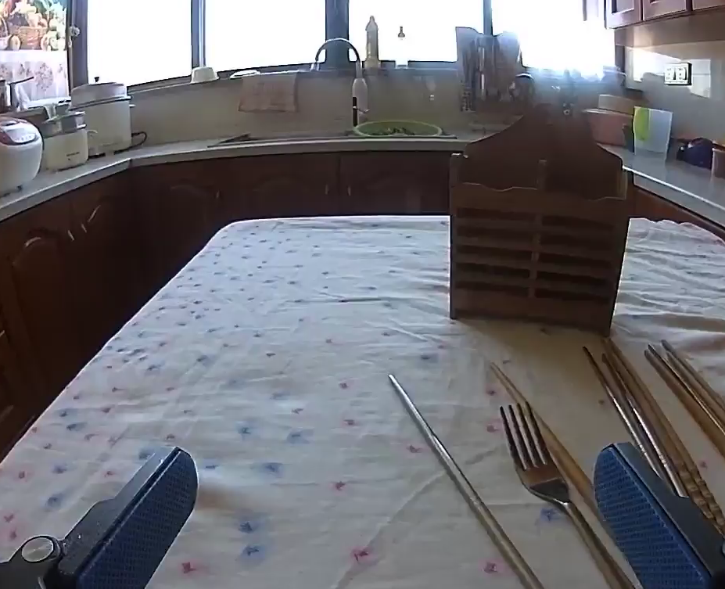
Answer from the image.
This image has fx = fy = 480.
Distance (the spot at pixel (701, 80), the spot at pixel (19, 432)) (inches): 90.8
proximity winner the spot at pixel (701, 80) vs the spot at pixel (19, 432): spot at pixel (19, 432)
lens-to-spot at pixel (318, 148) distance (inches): 55.6
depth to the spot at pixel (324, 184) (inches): 57.3
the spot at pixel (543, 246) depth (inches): 14.2
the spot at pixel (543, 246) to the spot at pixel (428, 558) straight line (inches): 10.2
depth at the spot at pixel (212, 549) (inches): 7.5
